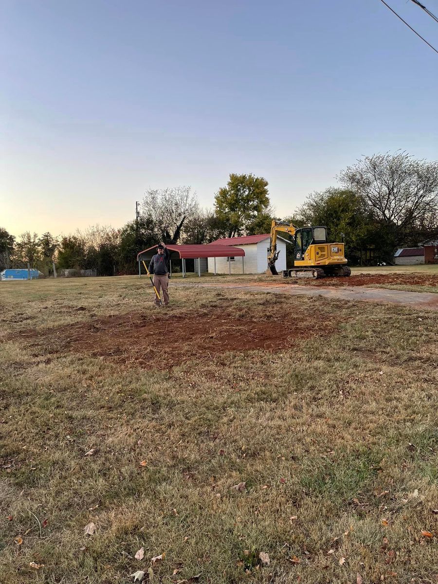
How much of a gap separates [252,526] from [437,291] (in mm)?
11934

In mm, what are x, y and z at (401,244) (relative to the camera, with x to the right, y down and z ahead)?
(21965, -5719, 43750)

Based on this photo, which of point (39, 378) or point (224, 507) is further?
point (39, 378)

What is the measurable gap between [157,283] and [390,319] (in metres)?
6.14

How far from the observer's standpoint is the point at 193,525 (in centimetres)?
238

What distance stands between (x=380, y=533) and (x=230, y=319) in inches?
251

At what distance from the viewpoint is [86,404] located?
4414mm

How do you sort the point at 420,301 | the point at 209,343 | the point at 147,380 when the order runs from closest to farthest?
the point at 147,380 < the point at 209,343 < the point at 420,301

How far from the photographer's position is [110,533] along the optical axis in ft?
7.65

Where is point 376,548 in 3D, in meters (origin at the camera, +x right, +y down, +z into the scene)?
(0.93, 1.51, 2.14)

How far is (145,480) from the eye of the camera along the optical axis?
291 centimetres

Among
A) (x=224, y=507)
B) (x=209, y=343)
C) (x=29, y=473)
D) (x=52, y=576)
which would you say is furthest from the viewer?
(x=209, y=343)

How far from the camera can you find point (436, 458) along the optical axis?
3.01 m

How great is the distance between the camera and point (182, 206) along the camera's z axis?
1922 inches

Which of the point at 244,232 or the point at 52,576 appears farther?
the point at 244,232

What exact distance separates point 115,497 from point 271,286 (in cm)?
1373

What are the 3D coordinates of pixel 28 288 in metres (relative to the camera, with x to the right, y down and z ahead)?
(-12.08, -0.23, 23.02)

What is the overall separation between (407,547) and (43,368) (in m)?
5.30

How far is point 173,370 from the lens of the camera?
214 inches

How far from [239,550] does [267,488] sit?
2.01 ft

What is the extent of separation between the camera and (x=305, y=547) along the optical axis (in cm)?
218

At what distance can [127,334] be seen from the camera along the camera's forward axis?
301 inches

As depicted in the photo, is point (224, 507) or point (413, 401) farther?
point (413, 401)
